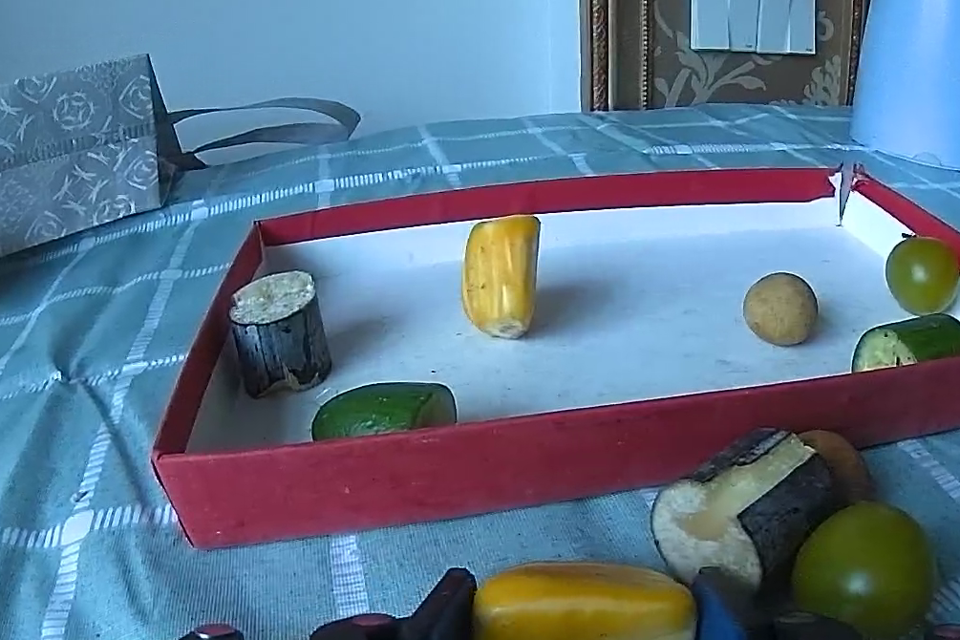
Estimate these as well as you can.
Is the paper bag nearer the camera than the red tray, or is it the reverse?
red tray
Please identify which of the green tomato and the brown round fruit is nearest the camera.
green tomato
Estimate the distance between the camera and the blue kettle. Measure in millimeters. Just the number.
503
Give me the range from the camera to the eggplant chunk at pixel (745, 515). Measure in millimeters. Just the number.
155
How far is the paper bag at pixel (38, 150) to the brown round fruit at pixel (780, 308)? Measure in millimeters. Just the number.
498
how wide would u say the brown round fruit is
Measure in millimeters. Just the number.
30
